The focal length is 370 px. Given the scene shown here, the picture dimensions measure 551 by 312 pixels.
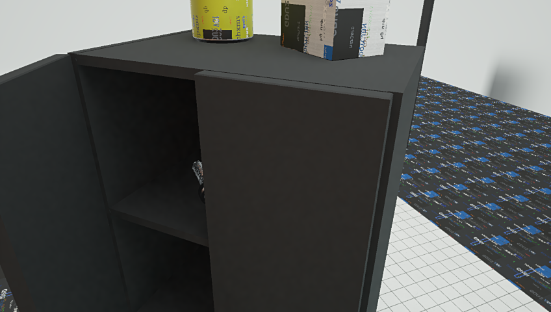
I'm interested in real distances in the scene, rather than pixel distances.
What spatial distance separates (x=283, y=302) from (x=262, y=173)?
0.460 ft

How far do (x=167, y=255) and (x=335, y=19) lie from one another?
0.427 meters

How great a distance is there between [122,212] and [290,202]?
0.232 metres

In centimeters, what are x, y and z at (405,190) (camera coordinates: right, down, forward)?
(98.3, 25.7, 277.0)

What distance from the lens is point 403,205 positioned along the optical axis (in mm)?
1125

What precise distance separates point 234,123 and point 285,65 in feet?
0.242

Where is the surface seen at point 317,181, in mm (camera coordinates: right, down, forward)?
(33, 20, 287)

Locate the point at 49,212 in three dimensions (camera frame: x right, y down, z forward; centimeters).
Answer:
(-19.8, 4.9, 32.1)

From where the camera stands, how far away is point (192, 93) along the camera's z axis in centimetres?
54.9

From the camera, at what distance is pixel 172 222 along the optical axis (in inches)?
16.35

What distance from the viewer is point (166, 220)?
0.420 metres

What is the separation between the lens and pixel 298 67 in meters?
0.316

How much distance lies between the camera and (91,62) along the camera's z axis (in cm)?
35.6

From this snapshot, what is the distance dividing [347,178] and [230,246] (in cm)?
14.6

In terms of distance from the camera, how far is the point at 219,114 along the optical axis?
0.300 metres

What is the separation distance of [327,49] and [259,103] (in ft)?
0.349

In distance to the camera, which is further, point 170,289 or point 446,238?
point 446,238

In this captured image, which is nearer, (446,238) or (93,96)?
(93,96)

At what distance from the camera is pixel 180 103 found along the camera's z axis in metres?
0.528

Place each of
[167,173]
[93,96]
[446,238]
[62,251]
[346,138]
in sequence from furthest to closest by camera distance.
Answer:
[446,238] > [167,173] > [93,96] > [62,251] > [346,138]

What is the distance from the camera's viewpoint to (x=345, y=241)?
298 mm

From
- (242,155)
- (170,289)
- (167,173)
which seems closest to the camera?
(242,155)

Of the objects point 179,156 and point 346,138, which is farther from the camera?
point 179,156
